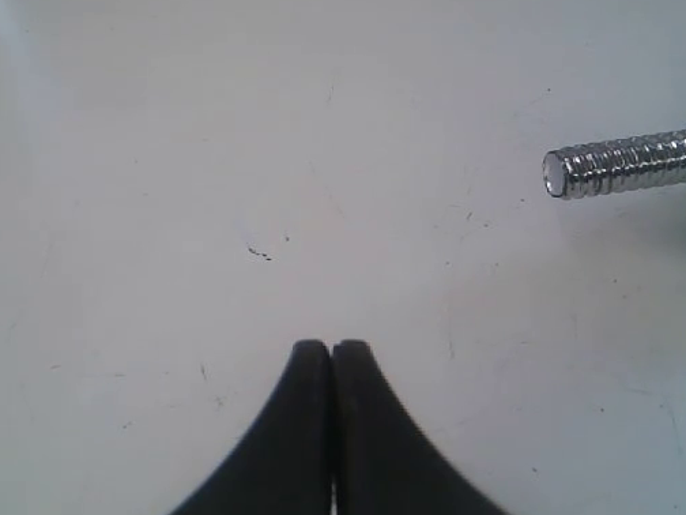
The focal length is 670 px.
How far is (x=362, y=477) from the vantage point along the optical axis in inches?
3.07

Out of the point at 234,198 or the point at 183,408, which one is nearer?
the point at 183,408

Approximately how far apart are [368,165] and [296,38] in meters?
0.158

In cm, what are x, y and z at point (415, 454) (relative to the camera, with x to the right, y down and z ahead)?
(0.9, 2.3, 8.3)

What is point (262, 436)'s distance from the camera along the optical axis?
86mm

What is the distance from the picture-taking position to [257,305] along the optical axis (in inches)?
11.86

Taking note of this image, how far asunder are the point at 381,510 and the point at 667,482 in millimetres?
215

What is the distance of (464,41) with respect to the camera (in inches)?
18.64

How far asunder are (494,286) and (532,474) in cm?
9.0

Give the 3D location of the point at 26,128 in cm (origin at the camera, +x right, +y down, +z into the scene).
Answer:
(-19.2, -7.8, 39.9)

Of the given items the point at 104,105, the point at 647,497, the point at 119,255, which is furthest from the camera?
the point at 104,105

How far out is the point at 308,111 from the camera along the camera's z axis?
1.353 ft

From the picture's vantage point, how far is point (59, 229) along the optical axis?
33.6 centimetres

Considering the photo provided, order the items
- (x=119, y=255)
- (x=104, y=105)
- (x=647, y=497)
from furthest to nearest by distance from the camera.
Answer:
(x=104, y=105), (x=119, y=255), (x=647, y=497)

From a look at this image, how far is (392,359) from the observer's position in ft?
0.926

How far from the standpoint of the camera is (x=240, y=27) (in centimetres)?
49.1

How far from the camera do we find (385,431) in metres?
0.088

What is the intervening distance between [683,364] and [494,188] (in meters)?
0.125

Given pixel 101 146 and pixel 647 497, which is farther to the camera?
pixel 101 146

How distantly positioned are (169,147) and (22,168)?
82mm

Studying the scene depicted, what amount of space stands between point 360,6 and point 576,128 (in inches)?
8.22

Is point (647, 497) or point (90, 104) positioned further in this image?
point (90, 104)

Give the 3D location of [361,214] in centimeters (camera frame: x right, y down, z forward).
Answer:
(0.9, -2.2, 34.5)
